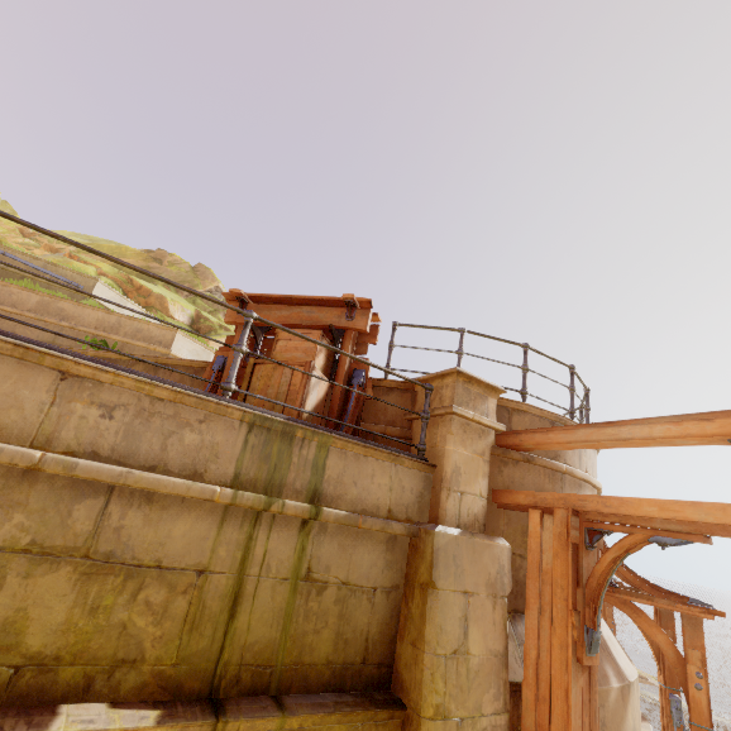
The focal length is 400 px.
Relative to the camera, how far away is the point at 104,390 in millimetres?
2911

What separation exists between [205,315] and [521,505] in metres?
18.3

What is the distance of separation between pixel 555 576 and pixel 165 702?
139 inches

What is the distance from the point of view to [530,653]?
4.02 metres

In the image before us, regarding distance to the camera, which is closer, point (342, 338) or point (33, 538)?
point (33, 538)

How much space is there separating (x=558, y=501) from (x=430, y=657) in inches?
79.2

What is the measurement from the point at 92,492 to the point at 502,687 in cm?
396

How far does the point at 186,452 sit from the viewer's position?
123 inches

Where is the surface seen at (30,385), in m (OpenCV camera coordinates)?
(-2.28, 0.14, 2.68)

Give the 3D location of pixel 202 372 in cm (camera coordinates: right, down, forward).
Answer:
(-255, 12, 626)

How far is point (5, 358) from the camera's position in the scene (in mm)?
2633

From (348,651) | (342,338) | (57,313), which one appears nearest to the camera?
(348,651)

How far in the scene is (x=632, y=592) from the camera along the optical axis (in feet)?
18.0

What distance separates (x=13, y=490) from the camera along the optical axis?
2.52m

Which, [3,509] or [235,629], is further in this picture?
[235,629]

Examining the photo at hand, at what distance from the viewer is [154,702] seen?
2.68 meters

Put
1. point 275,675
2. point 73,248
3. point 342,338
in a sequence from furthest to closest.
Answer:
point 73,248 > point 342,338 > point 275,675

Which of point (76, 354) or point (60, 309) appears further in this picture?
point (60, 309)

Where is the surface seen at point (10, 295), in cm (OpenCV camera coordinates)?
(-740, -145, 821)

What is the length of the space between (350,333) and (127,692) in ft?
13.6

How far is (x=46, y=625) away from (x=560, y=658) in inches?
165

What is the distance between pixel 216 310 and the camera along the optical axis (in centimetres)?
2230

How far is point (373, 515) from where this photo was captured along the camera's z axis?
3953 millimetres
